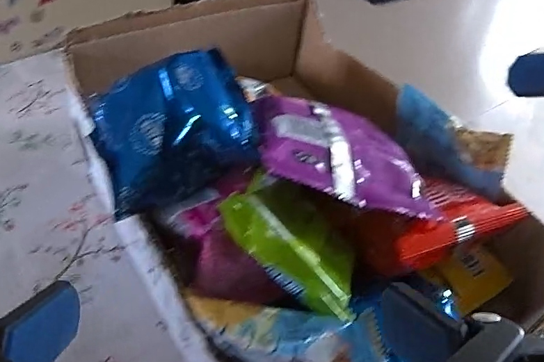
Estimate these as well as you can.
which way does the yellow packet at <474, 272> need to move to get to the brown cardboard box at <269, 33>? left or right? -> left
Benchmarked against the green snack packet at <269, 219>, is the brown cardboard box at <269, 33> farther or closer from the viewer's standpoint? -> farther
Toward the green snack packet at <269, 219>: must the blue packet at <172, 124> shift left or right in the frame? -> right
